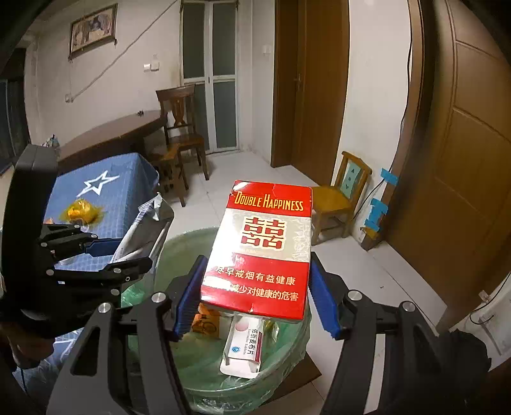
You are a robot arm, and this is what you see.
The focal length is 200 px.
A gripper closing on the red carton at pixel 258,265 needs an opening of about 5.3 centimeters.
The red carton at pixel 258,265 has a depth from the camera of 9.8 centimeters.
